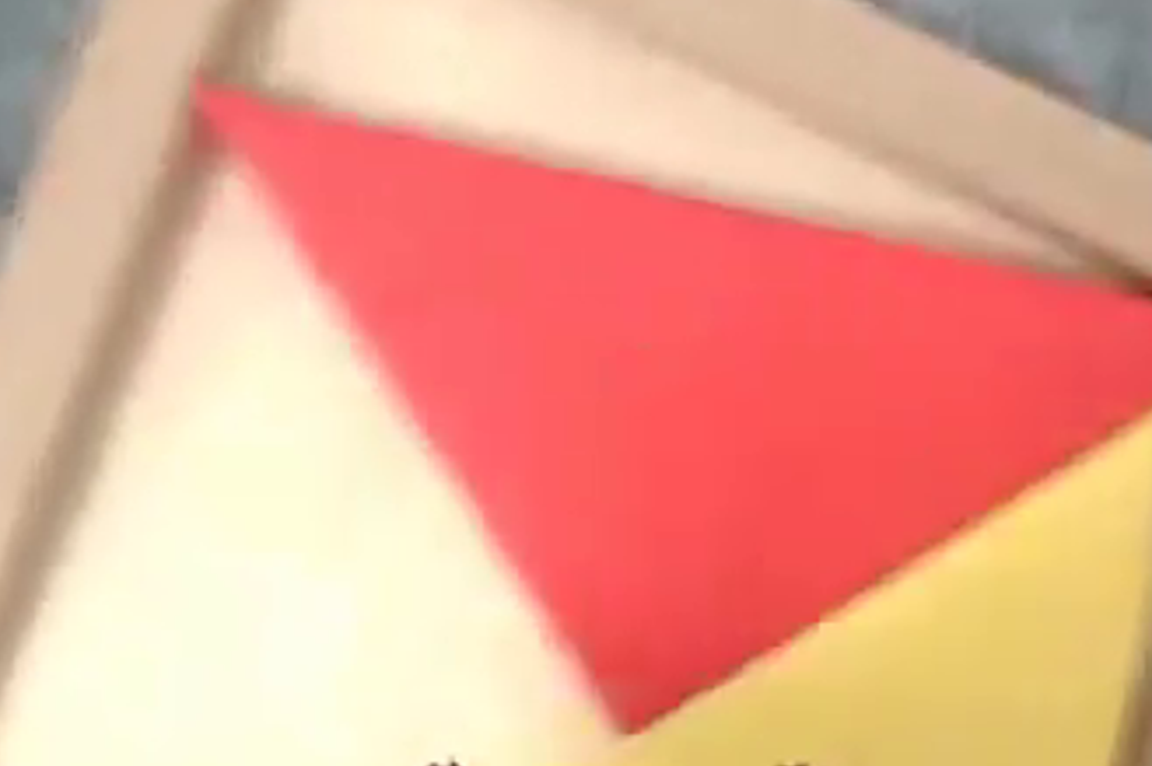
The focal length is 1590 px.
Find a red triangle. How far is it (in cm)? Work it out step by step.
Pixel: (716, 431)
Endpoints: (616, 727), (732, 208)
Span in the image = √((732 - 616)² + (727 - 208)²) = 532 px
Real span ≈ 4.9 cm
Distance from the camera = focal length · real span / span in the image = 1590 · 4.9 / 532 = 14.6 cm
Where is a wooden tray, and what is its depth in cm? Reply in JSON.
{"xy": [43, 372], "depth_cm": 14.2}
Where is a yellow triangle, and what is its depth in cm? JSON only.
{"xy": [961, 694], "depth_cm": 14.9}
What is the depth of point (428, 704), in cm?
15.5
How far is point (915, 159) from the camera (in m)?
0.143
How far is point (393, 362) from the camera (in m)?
0.146
